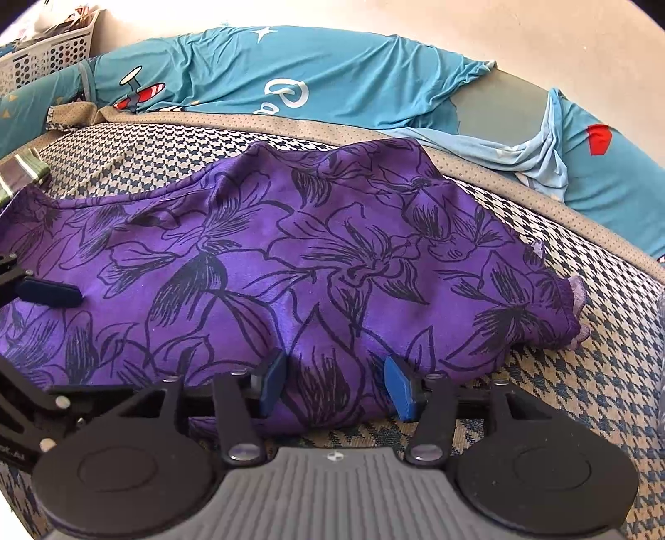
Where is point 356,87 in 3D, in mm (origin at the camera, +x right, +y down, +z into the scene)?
(32, -283, 370)

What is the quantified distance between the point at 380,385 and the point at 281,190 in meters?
0.161

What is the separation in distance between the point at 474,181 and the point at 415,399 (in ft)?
1.145

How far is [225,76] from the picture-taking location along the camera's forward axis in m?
0.409

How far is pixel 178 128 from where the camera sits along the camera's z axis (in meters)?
0.423

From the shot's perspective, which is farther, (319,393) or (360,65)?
(360,65)

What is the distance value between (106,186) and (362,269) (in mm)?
340

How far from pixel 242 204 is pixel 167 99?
1.441ft

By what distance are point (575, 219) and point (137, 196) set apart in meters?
0.530

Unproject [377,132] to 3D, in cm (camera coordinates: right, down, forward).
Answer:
(5.9, -21.0, 37.9)

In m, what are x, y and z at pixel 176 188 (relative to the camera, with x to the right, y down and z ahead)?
(-0.145, -0.092, 0.248)

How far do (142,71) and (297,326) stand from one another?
66.1 cm

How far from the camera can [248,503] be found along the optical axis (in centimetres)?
4.2

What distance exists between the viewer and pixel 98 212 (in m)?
0.232

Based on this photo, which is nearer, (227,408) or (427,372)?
(227,408)

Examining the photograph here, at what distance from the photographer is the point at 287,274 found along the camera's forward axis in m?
0.176

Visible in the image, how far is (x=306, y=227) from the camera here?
0.675 feet

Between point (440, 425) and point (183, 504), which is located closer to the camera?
point (183, 504)

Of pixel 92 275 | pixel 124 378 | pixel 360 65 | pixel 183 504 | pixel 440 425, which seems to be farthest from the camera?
pixel 360 65

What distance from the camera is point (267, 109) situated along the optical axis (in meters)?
0.414

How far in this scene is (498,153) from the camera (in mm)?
340

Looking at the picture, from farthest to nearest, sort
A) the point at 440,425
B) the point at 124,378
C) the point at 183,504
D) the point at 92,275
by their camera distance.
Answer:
the point at 92,275 → the point at 124,378 → the point at 440,425 → the point at 183,504

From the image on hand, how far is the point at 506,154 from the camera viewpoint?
337 millimetres
